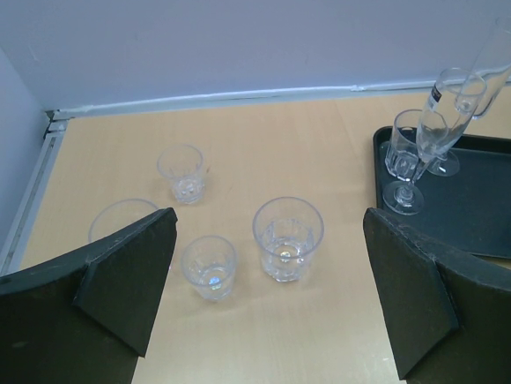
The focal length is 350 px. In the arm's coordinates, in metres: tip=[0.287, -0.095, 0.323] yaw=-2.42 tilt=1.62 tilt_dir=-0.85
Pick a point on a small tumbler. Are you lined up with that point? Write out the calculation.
Small tumbler: pixel (180, 162)
Where the gripper would land if lowered vertically: (269, 379)
Offset right in the image: about -0.137 m
Offset up in the image: about 0.268 m
Image right, in the arm's axes = (cos(yaw), sin(yaw)) = (cos(-2.42), sin(-2.42)) = (-0.751, -0.661)
Image up, in the arm's axes = (-sin(yaw), cos(yaw)) = (0.661, -0.751)
Move = offset right * image right + offset up * image up = -0.137 * (-0.751, -0.661) + 0.268 * (0.661, -0.751) = (0.280, -0.111) m
Target = tip + move = (0.287, -0.095) + (0.280, -0.111) = (0.567, -0.206) m
Distance to move = sqrt(0.280^2 + (-0.111)^2) = 0.301 m
Lined up (within 0.02 m)? 0.301 >= 0.02, so no
